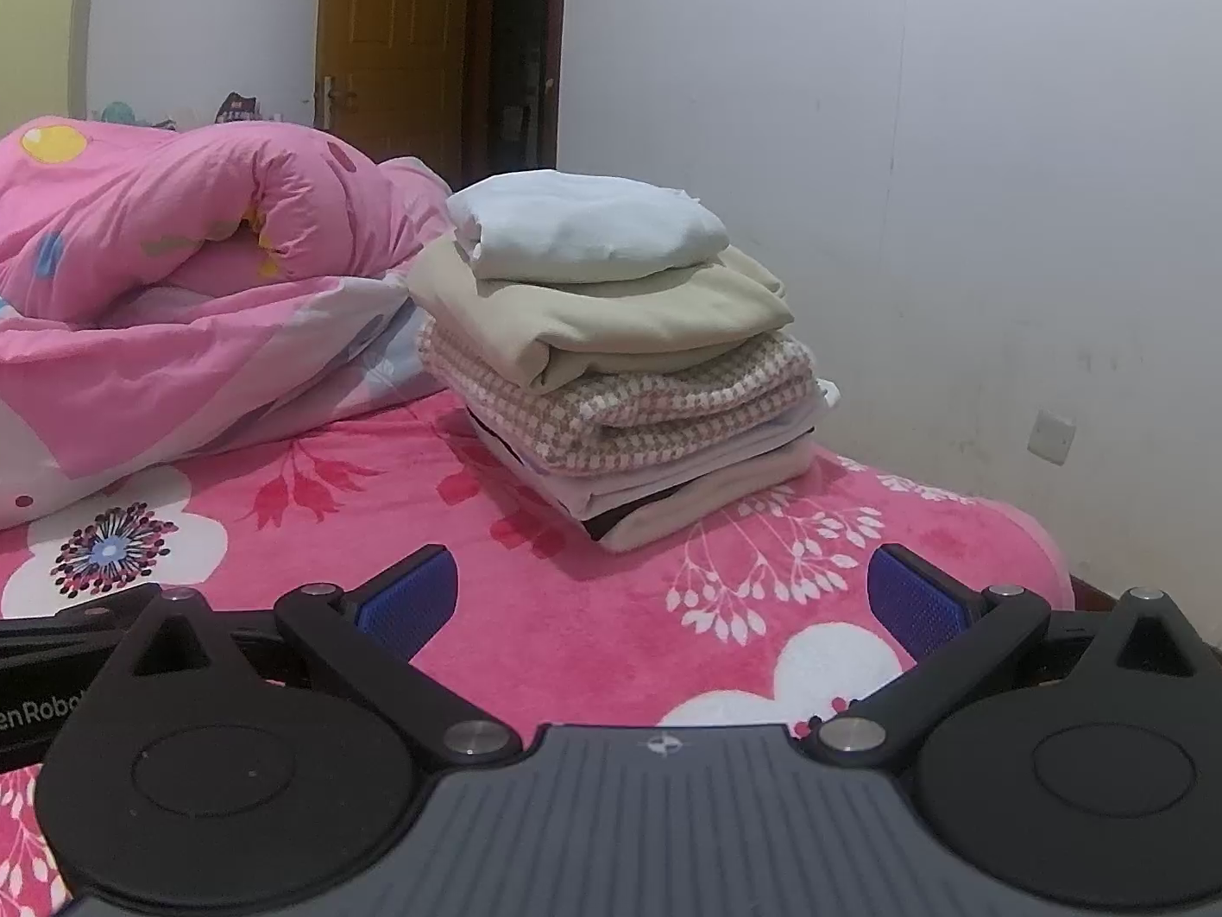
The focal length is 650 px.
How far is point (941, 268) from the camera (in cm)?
114.3
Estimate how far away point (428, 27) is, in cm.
205.5
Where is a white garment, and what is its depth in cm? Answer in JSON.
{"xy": [538, 227], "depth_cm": 40.4}
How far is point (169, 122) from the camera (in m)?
1.64
